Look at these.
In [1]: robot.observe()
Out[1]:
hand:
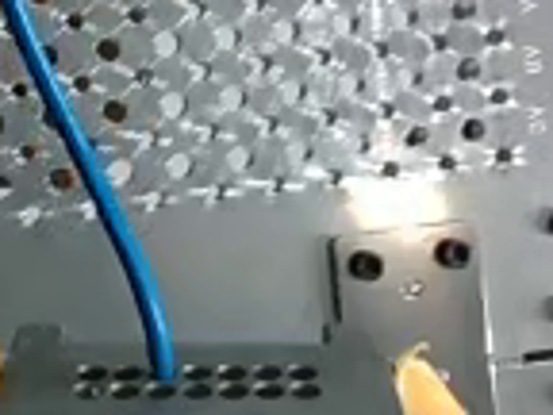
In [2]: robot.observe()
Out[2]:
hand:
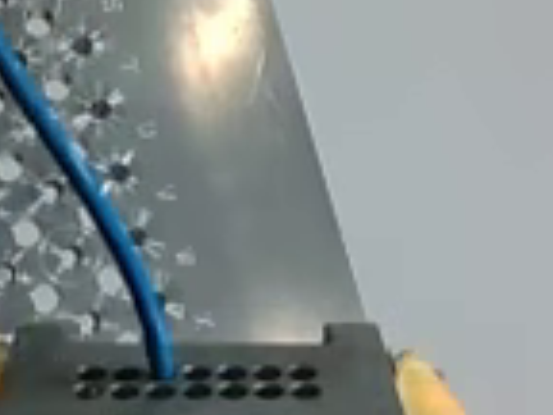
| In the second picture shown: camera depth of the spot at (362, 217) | 36.6cm |
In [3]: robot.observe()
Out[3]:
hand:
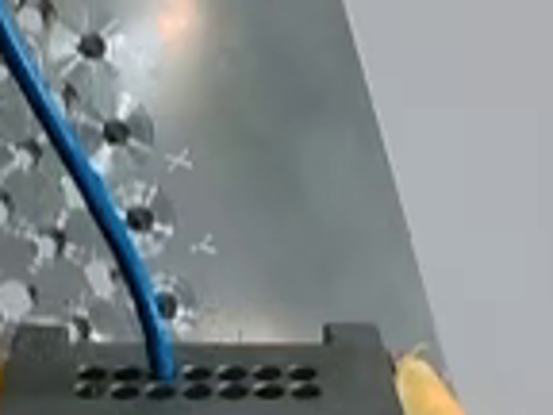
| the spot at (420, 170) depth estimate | 28.4cm |
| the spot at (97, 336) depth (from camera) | 24.3cm |
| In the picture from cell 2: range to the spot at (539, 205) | 38.7cm |
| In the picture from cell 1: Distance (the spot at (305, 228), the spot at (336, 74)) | 5.2cm |
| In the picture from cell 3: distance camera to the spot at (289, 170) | 26.4cm |
